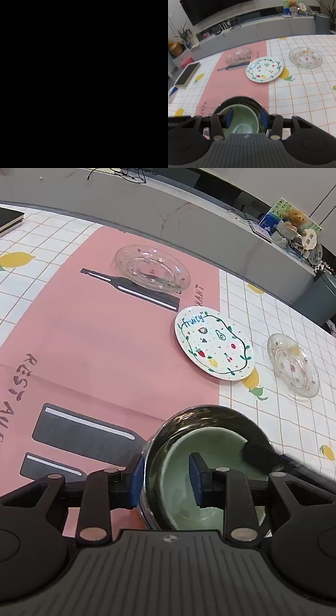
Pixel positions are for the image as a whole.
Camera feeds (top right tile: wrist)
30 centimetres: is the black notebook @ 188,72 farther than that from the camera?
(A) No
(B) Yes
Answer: B
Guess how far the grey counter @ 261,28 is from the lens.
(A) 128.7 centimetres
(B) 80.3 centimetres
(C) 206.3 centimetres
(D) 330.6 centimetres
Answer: A
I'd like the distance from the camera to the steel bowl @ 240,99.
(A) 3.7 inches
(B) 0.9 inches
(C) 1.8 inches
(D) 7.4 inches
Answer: D
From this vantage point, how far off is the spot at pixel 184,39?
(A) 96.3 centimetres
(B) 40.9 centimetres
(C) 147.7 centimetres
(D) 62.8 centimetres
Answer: C
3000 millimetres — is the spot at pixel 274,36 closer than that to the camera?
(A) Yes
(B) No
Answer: A
